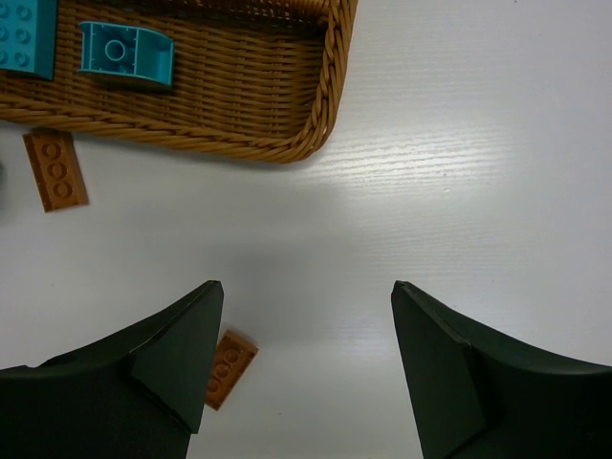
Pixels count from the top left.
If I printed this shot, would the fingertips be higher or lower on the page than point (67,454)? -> The fingertips are higher in the shot.
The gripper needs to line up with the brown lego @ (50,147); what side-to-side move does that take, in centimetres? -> About 20.8 centimetres left.
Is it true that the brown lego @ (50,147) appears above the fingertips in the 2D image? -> Yes.
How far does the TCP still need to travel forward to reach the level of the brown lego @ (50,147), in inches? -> Approximately 6.7 inches.
